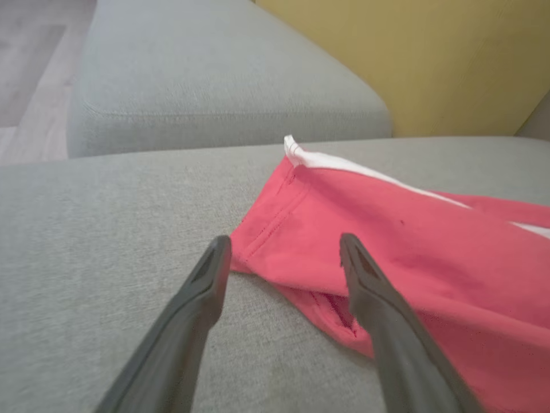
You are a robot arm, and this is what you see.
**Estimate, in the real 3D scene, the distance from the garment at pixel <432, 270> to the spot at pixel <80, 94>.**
475 mm

